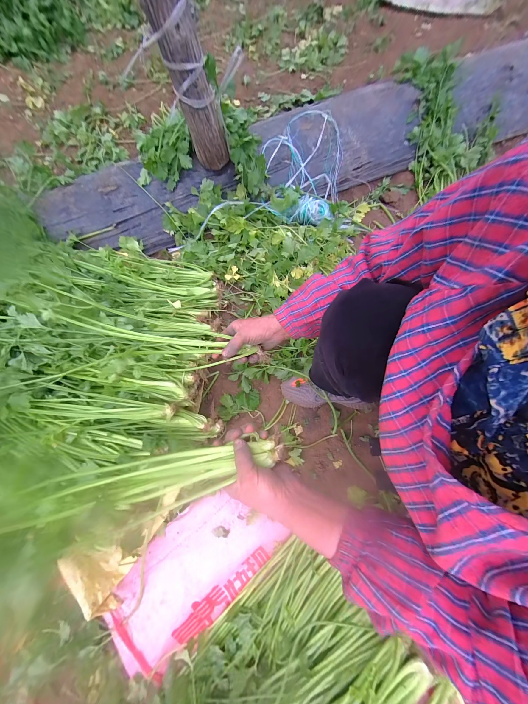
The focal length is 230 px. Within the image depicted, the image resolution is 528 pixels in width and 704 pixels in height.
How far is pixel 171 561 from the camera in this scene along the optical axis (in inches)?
20.76

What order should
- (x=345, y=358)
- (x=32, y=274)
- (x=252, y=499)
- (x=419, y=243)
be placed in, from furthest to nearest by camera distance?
(x=32, y=274) > (x=345, y=358) > (x=252, y=499) > (x=419, y=243)

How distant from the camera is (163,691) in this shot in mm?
460

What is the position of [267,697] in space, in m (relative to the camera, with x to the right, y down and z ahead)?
(0.006, 0.665, 0.441)

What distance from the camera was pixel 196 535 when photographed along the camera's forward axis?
533mm

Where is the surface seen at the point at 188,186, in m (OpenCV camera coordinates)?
(-0.224, -0.489, 0.684)

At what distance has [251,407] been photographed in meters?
0.643

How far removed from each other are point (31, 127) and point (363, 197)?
4.115 feet

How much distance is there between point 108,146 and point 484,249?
118.9 cm

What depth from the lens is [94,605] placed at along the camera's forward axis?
44.9 cm

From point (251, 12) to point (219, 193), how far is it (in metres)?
0.838

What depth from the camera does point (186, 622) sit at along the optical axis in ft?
1.638

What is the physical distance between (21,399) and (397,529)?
2.429 ft

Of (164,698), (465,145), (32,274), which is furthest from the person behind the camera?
(465,145)

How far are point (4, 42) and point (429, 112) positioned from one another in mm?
1469

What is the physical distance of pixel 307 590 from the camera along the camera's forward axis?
51.0cm

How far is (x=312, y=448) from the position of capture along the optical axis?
607mm

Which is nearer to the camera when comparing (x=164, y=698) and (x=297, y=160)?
(x=164, y=698)

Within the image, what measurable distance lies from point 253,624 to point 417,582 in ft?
1.632

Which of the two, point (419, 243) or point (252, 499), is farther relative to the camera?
point (252, 499)

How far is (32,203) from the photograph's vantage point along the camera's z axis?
25.18 inches

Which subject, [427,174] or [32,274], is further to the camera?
[427,174]

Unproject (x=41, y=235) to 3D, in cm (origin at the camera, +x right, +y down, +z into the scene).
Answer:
(-60.9, -32.0, 63.3)
